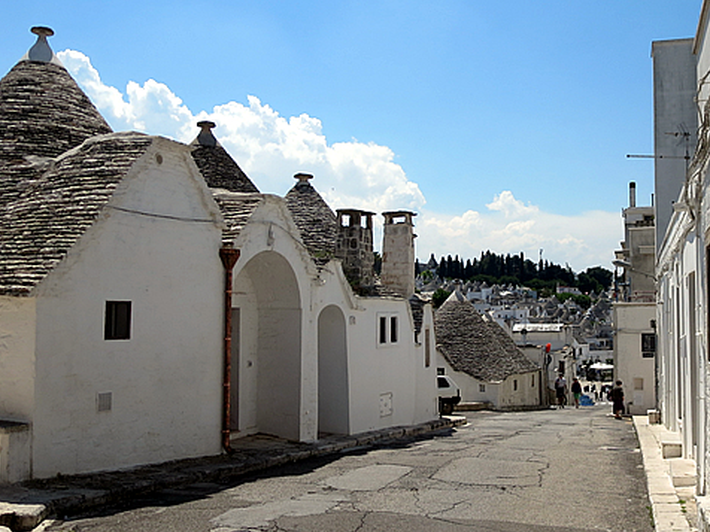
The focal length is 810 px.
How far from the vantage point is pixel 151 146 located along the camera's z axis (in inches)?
491

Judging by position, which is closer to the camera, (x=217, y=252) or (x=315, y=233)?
(x=217, y=252)

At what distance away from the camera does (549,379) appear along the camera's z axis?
179 ft

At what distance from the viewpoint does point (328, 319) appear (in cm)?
1889

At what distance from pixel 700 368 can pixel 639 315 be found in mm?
20286

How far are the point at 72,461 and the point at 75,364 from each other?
4.26 ft

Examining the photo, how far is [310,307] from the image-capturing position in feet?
54.7

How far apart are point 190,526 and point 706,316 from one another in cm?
585

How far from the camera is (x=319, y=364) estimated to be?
19.0 metres

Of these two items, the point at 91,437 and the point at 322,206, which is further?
the point at 322,206

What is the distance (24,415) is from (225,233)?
482 centimetres

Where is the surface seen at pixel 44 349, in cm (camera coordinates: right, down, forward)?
(-402, 109, 1070)

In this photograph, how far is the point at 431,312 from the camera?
25512mm

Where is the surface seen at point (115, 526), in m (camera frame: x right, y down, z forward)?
(-2.49, 2.72, 8.55)

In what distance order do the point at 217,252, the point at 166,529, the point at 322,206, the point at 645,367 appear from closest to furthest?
the point at 166,529, the point at 217,252, the point at 322,206, the point at 645,367

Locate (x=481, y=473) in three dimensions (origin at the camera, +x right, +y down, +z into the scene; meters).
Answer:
(1.85, 3.03, 11.72)

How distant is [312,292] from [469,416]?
56.3ft

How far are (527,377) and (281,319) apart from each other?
2837cm

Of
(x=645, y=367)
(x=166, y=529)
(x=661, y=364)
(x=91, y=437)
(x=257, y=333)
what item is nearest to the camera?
(x=166, y=529)

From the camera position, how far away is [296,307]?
16.3 metres

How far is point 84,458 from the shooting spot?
11.3m

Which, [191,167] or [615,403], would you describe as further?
[615,403]

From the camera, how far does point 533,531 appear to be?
8.05 metres
